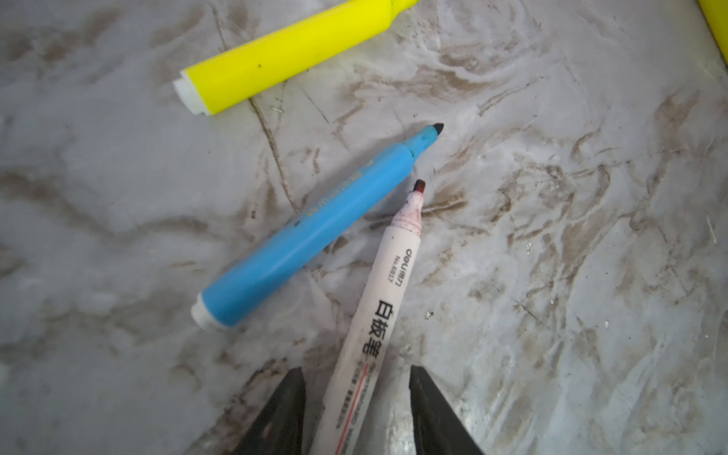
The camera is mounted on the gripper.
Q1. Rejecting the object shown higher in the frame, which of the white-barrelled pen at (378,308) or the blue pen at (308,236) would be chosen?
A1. the white-barrelled pen

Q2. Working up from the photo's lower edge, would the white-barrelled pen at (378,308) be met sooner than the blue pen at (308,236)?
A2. yes

